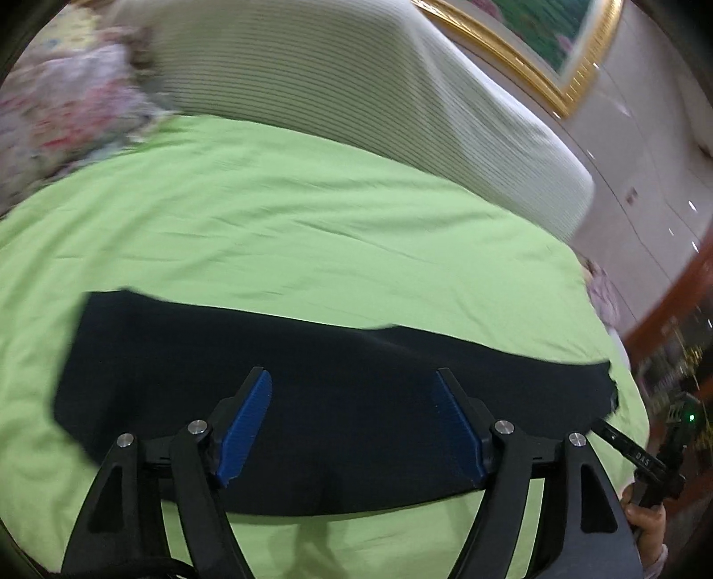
which is deeper the spot at (457, 422) or the spot at (425, 470)
1) the spot at (457, 422)
2) the spot at (425, 470)
2
What's the z-distance of the spot at (326, 300) from the camera?
1) 83.4 centimetres
2) 47.3 centimetres
3) 26.9 centimetres
3
distance camera the spot at (280, 249)
1) 28.6 centimetres
2) 16.2 centimetres
3) 9.2 centimetres
1
How far from the camera would you say the spot at (522, 259) is?
1) 49.0 centimetres
2) 34.6 centimetres
3) 24.4 centimetres
1
